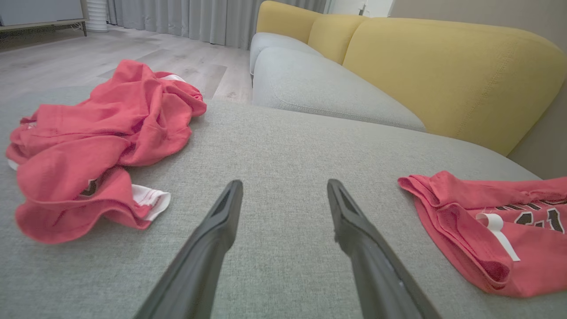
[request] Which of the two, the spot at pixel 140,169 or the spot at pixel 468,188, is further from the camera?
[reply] The spot at pixel 468,188.
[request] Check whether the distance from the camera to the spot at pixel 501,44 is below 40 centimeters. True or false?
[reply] False.
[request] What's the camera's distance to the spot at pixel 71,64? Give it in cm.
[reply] 143.2 centimeters.
